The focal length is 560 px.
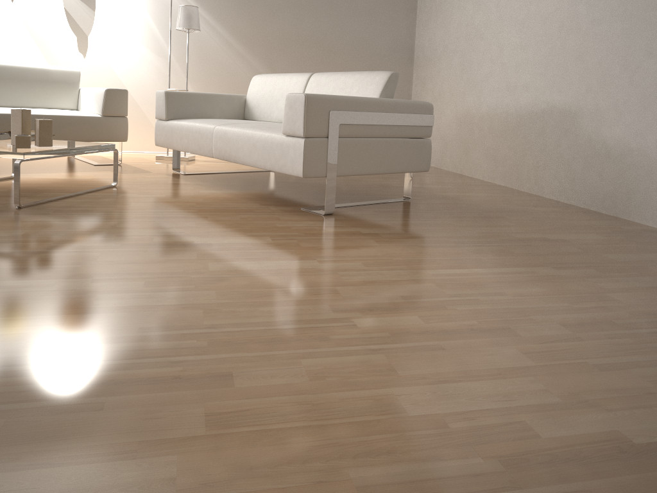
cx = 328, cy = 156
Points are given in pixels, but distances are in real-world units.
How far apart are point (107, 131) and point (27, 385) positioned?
3313 mm

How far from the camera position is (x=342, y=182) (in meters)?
3.91

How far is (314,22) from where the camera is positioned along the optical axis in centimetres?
560

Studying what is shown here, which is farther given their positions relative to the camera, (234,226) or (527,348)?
(234,226)

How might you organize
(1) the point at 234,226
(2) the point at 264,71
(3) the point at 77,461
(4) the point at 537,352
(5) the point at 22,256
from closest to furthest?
(3) the point at 77,461
(4) the point at 537,352
(5) the point at 22,256
(1) the point at 234,226
(2) the point at 264,71

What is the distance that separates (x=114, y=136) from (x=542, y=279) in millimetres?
3279

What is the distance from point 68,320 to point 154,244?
2.34 ft

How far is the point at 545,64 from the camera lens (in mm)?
3713

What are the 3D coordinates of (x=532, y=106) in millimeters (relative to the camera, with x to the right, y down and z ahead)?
(1396, -339, 3838)

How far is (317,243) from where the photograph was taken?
84.5 inches

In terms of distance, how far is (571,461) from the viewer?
86 centimetres

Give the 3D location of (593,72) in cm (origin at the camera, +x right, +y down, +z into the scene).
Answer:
(154, -49, 327)

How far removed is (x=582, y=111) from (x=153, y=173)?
281 centimetres

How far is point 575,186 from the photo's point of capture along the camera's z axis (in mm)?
3399

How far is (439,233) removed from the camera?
7.94 ft

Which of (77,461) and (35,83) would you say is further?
(35,83)

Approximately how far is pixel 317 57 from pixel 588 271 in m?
4.08

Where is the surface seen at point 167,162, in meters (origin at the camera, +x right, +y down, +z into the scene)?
(-1.32, 0.05, 4.60)

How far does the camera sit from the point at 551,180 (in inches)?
143

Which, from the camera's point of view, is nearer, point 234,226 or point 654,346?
point 654,346

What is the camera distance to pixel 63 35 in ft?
16.6

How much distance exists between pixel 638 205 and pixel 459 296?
71.0 inches

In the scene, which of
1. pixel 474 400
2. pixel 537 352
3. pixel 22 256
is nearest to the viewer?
pixel 474 400
